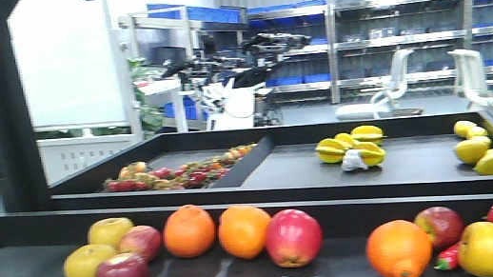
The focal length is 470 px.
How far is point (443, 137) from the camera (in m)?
1.568
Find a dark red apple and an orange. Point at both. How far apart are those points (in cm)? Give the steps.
Dark red apple: at (124, 276), depth ≈ 69.7 cm
Orange: at (398, 247), depth ≈ 67.5 cm
Offset across the image ≈ 40.0 cm
Depth offset = 69.7 - 67.5 = 2.2 cm
Total distance = √(offset across the image² + depth offset²) = √(40.0² + 2.2²) = 40.1 cm
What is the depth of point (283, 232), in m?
0.754
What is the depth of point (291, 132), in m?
1.664
